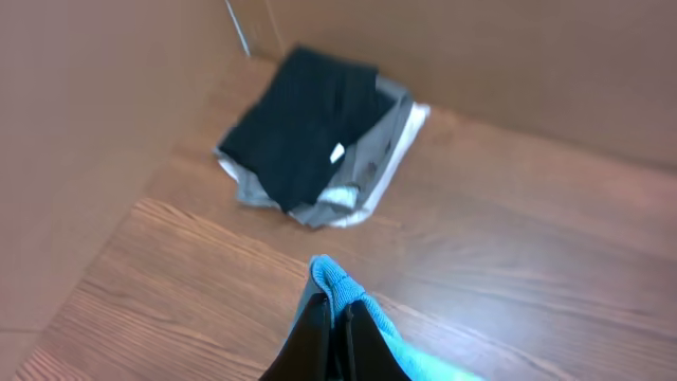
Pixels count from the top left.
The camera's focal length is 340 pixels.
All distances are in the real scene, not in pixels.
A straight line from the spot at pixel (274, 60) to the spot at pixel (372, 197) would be 41 centimetres long.
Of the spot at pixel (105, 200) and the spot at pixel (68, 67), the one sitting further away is the spot at pixel (105, 200).
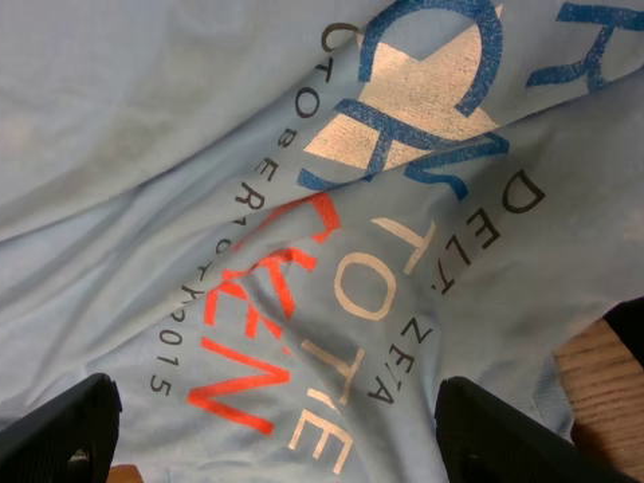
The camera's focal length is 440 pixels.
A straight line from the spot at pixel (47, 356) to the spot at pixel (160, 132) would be 19 centimetres long.
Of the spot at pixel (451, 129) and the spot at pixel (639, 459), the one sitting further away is the spot at pixel (639, 459).
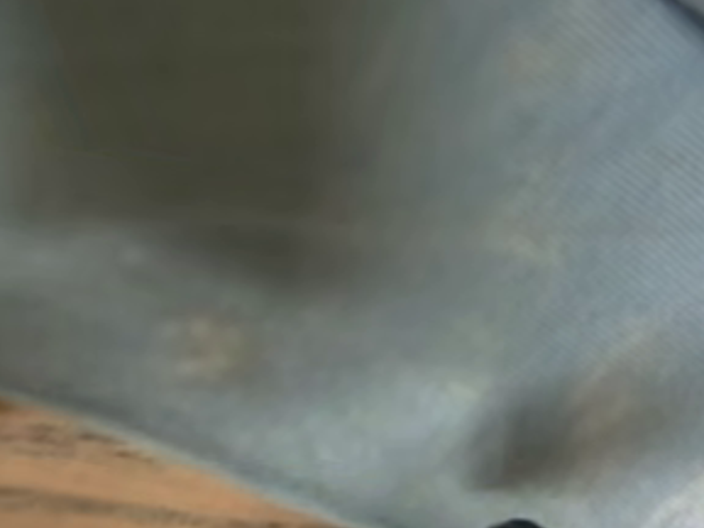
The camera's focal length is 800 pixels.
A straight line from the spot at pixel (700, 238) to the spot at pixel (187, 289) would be 6 centimetres long.
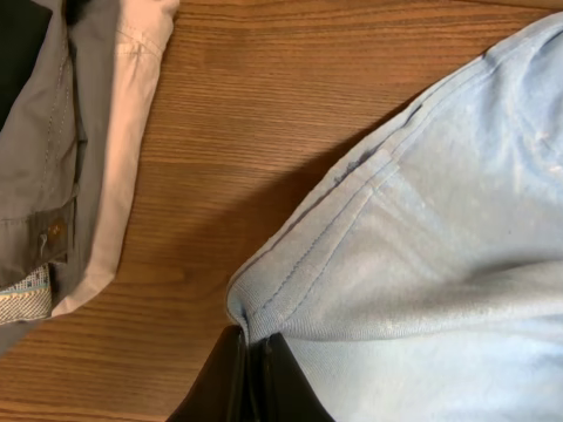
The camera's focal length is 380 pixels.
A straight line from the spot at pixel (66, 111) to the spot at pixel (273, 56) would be 18 centimetres long.
